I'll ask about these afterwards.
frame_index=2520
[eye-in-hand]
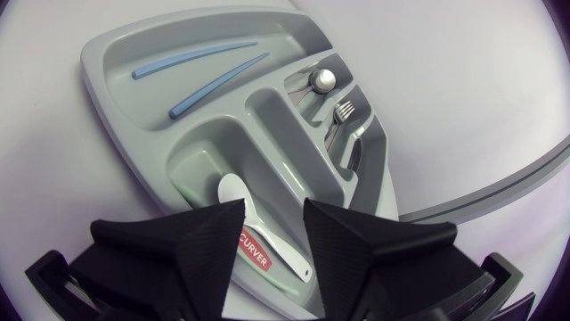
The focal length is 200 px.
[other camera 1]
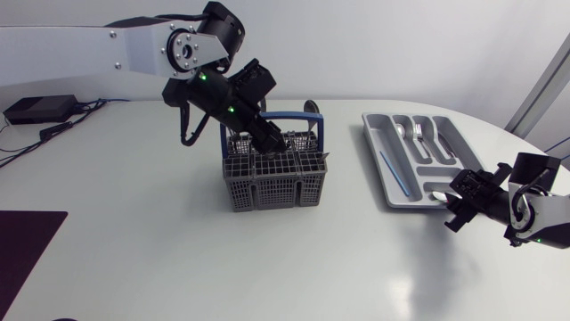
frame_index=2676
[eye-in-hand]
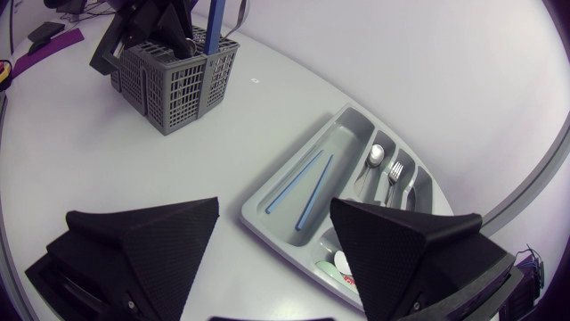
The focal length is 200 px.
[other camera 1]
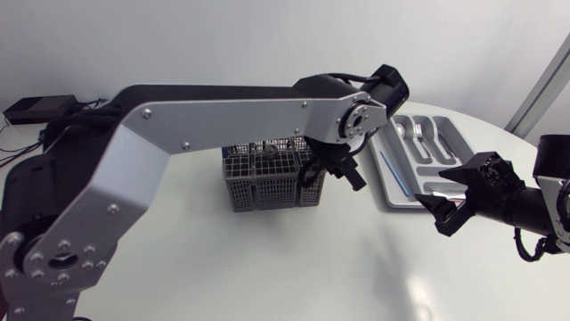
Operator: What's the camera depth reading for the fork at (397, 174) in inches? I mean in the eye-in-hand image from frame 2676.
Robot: approx. 16 inches
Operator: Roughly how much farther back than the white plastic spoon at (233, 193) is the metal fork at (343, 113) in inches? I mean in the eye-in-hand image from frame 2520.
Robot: approx. 8 inches
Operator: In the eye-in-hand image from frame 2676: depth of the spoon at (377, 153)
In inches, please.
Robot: approx. 16 inches
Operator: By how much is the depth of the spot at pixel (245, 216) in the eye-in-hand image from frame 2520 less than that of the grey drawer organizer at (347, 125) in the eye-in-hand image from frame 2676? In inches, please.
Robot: 12 inches
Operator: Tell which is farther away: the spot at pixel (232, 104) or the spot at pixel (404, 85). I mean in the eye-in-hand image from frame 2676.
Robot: the spot at pixel (404, 85)
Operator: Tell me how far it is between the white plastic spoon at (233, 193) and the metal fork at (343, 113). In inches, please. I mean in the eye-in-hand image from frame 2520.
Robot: approx. 11 inches
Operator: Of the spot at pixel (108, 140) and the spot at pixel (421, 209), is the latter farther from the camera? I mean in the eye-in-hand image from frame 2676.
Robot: yep
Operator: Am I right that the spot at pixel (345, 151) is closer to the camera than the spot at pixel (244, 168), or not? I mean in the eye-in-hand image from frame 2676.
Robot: nope
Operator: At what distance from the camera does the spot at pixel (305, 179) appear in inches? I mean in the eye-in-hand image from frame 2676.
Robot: approx. 12 inches
